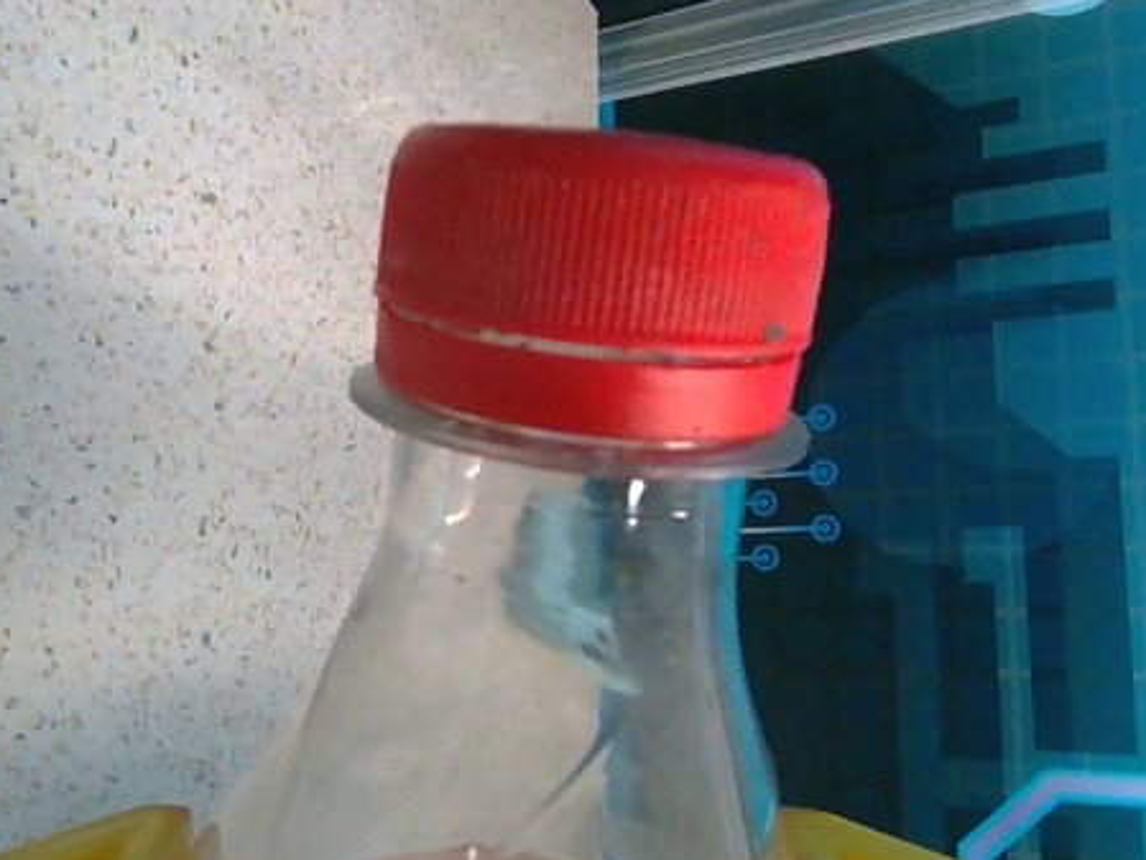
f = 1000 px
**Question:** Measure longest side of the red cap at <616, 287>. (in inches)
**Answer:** Around 1.2 inches

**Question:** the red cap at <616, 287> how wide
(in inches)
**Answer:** Around 0.7 inches

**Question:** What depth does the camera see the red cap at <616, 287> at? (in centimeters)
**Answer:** Around 6.2 centimeters

